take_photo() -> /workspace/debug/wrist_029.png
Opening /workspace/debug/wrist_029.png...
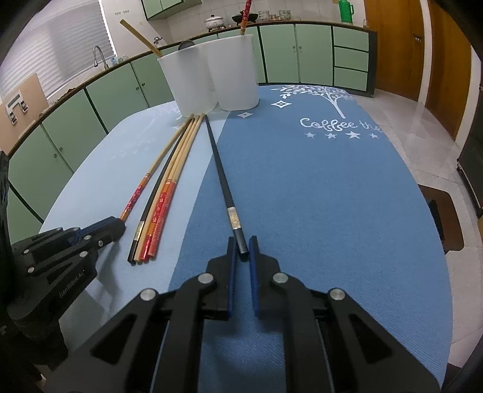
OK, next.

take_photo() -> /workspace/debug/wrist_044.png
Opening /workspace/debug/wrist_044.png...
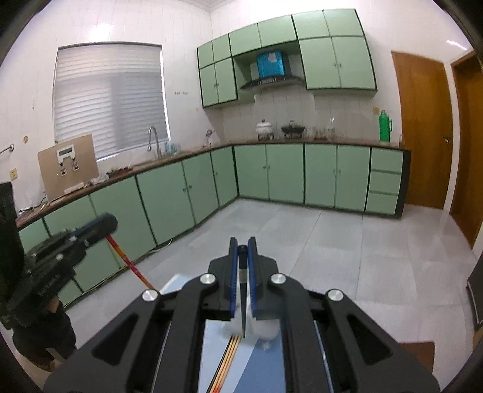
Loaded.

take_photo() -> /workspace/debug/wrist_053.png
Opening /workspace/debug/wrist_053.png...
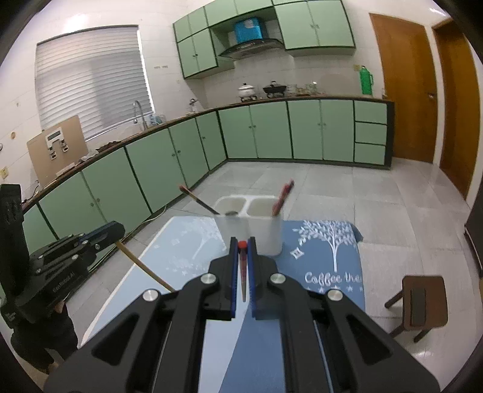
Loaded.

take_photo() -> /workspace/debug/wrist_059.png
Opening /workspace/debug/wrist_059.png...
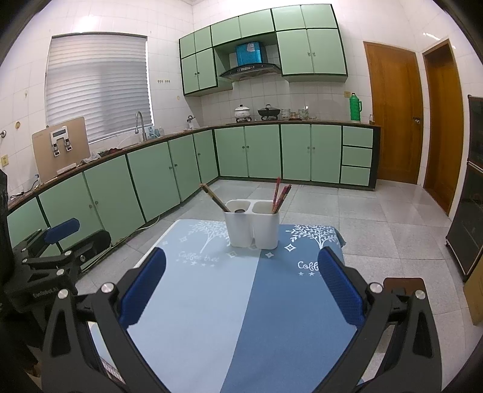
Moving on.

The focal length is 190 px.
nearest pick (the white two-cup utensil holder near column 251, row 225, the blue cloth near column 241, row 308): The blue cloth.
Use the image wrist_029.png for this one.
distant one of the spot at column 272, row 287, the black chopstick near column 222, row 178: The black chopstick near column 222, row 178.
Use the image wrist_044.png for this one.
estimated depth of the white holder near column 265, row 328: 32.9 cm.
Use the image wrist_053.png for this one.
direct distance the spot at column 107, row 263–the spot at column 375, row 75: 347.1 cm.
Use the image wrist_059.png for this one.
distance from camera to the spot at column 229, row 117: 280.7 cm.
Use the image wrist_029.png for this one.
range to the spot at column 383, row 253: 10.0 cm.
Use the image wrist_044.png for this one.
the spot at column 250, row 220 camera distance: 201.1 cm.
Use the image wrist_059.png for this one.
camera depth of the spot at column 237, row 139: 234.8 cm.
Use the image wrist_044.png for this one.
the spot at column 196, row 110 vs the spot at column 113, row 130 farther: The spot at column 196, row 110.
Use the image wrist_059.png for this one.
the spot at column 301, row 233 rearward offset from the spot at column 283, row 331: 27.2 cm.
